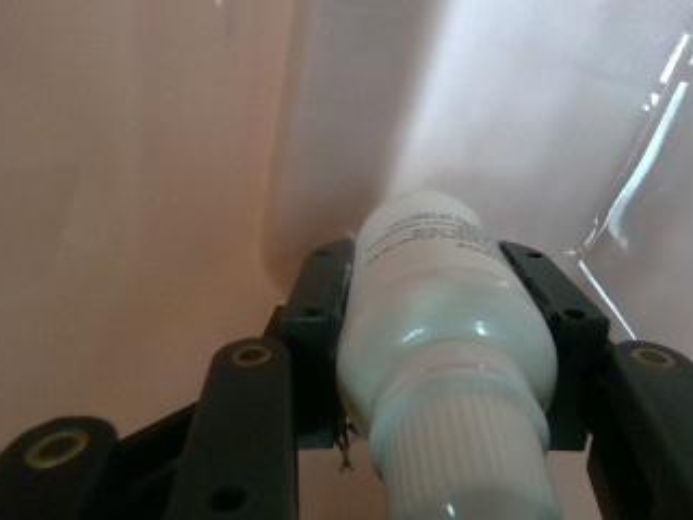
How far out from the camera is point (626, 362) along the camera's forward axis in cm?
6.7

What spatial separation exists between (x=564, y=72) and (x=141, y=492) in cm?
12.3

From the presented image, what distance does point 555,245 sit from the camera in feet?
0.431

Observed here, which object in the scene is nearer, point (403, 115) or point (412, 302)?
point (412, 302)

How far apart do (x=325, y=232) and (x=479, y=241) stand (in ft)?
0.211

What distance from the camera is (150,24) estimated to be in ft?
0.412

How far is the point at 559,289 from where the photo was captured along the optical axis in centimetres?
8.2

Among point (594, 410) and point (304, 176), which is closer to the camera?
point (594, 410)

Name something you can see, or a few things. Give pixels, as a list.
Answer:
- pink inner wall (102, 196)

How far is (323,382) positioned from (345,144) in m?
0.073

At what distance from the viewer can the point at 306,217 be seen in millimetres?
140

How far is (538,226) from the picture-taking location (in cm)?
13.0

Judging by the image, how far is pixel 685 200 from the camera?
0.120 m

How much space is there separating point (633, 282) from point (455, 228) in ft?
0.260

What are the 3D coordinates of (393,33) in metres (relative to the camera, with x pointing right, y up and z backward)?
(0.012, 0.056, -0.116)

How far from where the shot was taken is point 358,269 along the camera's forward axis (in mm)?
88

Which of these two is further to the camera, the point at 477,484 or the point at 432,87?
the point at 432,87

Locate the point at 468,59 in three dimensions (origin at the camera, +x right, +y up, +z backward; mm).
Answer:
(31, 50, -116)
